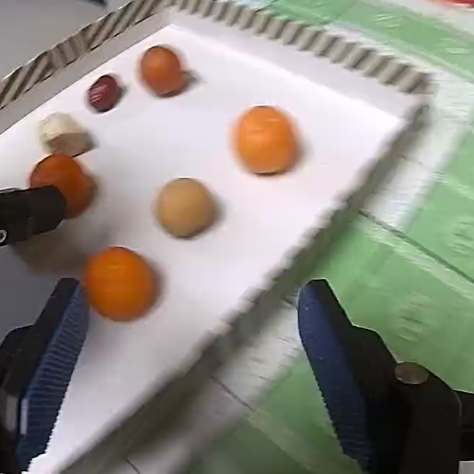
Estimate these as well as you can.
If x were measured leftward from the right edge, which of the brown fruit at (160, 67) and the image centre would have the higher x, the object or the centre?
The object
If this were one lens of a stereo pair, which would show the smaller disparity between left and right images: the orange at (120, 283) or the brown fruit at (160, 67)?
The brown fruit
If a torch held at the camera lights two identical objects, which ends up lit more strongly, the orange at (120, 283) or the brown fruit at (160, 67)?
The orange
